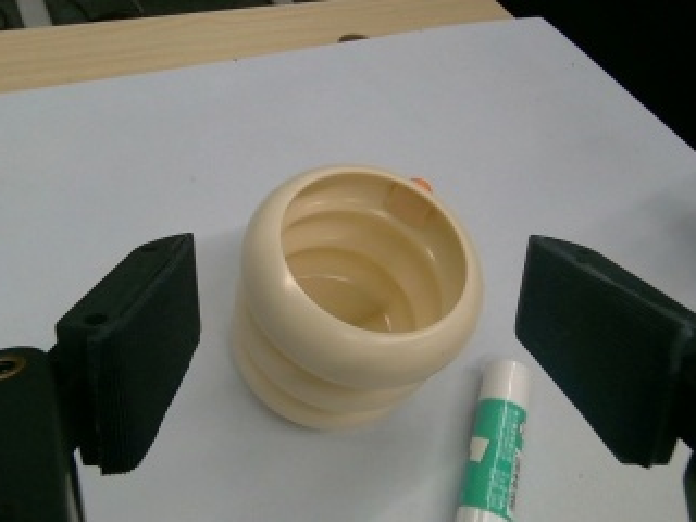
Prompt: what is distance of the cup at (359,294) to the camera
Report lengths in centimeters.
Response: approximately 27.2cm

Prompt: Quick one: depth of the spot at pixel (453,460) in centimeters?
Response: approximately 24.9cm

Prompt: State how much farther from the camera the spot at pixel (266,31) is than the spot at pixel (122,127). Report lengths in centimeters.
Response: approximately 12.0cm

